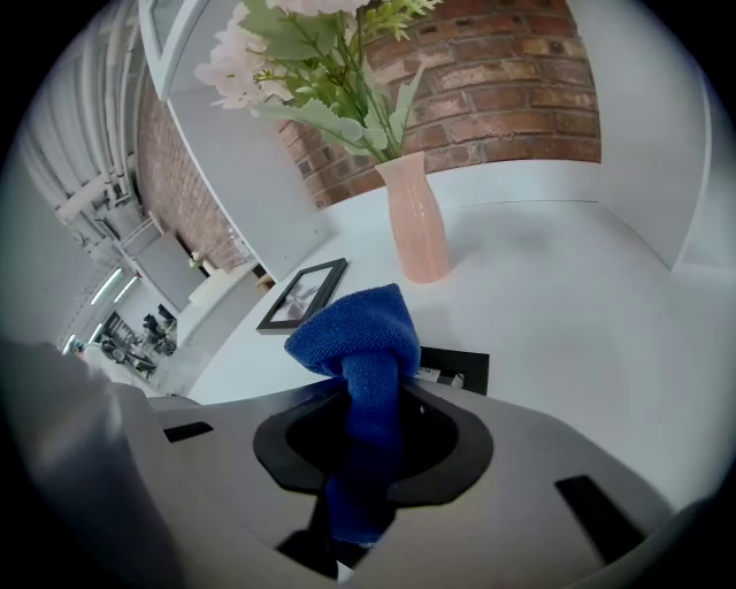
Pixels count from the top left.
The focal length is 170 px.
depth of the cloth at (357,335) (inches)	3.5
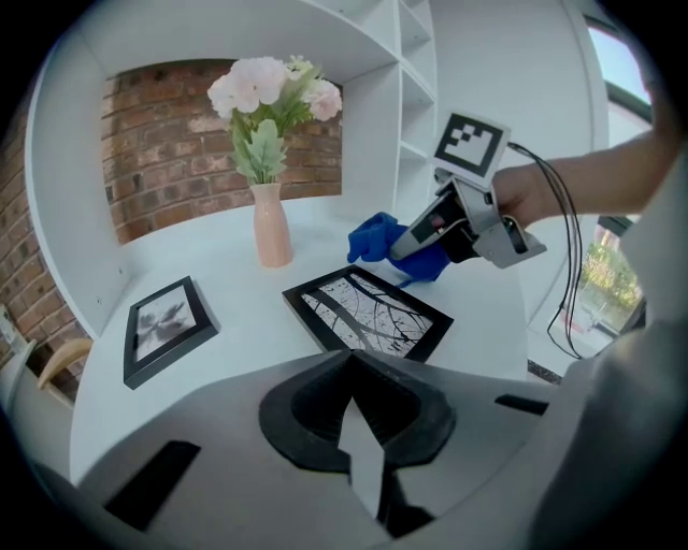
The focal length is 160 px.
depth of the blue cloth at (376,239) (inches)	7.5
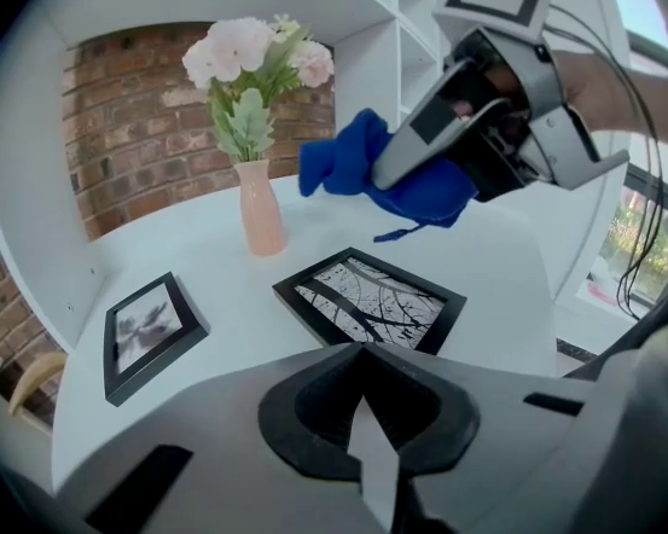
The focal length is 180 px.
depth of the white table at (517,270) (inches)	7.1
